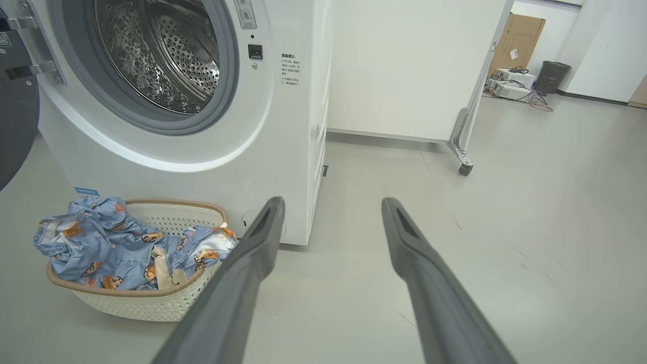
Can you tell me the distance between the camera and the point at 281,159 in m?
0.483

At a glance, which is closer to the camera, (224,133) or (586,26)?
(224,133)

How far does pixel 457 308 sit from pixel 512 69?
3.526m

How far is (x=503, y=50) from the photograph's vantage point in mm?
2533

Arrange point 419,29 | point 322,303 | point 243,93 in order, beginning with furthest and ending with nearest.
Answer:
point 419,29, point 322,303, point 243,93

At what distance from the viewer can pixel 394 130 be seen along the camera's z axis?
1122mm

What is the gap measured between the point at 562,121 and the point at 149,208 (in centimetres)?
254.6

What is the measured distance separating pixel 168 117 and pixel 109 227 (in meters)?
0.261

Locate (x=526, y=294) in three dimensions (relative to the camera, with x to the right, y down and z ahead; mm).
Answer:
(498, 248, 589)

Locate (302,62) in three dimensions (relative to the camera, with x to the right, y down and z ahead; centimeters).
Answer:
(-3.3, -20.2, 38.2)

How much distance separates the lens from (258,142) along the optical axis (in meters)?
0.466

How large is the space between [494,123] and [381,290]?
158.2cm

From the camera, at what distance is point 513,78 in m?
2.483

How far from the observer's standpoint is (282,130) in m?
0.448

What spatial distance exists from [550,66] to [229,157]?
3.370m

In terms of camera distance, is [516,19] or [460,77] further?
[516,19]

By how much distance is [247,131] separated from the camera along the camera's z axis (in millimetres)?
474

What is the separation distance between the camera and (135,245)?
0.543 meters

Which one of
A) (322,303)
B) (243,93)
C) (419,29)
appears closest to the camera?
(243,93)

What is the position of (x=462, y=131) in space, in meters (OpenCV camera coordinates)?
(0.614, -0.279, 1.103)

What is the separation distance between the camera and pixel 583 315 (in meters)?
0.543

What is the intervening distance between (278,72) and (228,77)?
0.305ft

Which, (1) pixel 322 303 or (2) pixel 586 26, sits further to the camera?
(2) pixel 586 26
